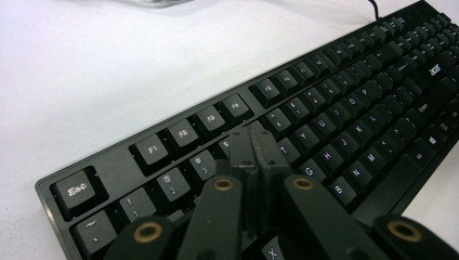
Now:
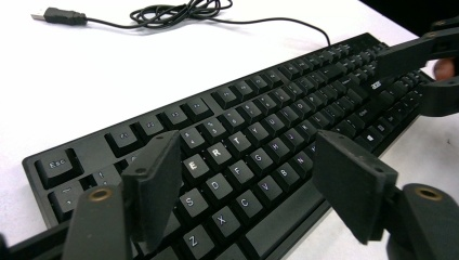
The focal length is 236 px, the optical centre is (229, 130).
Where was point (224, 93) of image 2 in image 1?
[265, 88]
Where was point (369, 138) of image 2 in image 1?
[432, 140]
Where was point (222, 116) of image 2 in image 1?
[265, 118]
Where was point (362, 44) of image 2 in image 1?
[417, 17]
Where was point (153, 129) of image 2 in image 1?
[186, 138]
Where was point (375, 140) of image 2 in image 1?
[437, 143]
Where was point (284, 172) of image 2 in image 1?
[339, 189]
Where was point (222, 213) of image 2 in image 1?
[273, 246]
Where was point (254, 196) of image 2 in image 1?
hidden
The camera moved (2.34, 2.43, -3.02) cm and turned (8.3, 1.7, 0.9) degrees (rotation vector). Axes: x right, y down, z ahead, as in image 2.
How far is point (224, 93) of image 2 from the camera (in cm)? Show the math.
In image 1: (265, 88)
Lens distortion: small
Without the rotation = (265, 88) rotated by (-8.3, -1.7, -0.9) degrees = (257, 122)
Disparity in x = 257 − 224 = 33 px
Pixels from centre = 257 − 229 = 28 px
Depth = (focal length × move right − pixels from centre × move ahead) ÷ disparity = (236 × 2.34 − 28 × (-3.02)) ÷ 33 = (552.24 − (-84.56)) ÷ 33 = 636.8 ÷ 33 = 19.3 cm
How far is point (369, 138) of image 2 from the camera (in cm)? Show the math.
In image 1: (432, 140)
Lens distortion: small
Without the rotation = (432, 140) rotated by (-8.3, -1.7, -0.9) degrees = (424, 171)
Disparity in x = 424 − 369 = 55 px
Pixels from centre = 424 − 229 = 195 px
Depth = (focal length × move right − pixels from centre × move ahead) ÷ disparity = (236 × 2.34 − 195 × (-3.02)) ÷ 55 = (552.24 − (-588.9)) ÷ 55 = 1141.14 ÷ 55 = 20.7 cm
